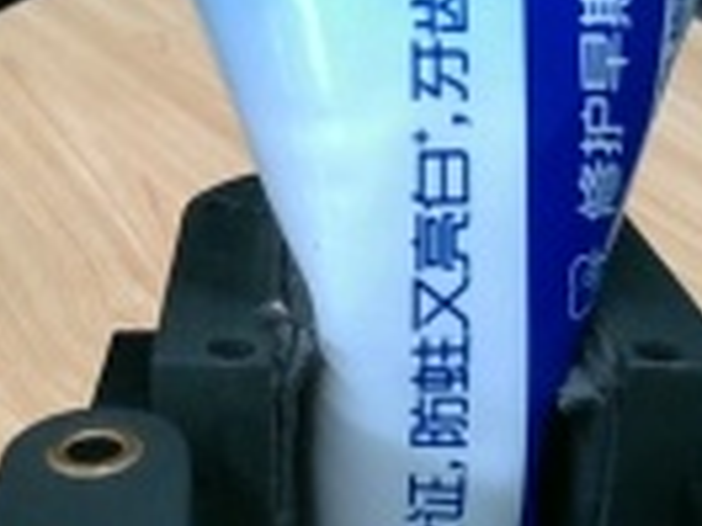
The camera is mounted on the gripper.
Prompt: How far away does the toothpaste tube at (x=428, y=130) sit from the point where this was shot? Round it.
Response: About 7 centimeters from the camera.

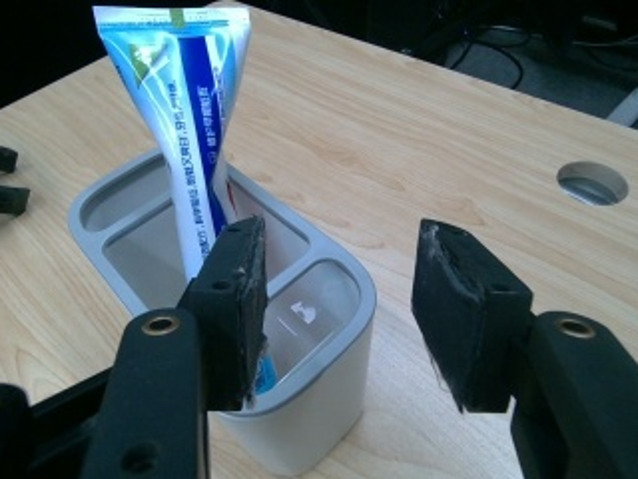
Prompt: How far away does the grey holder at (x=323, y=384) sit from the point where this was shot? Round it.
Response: About 15 centimeters from the camera.

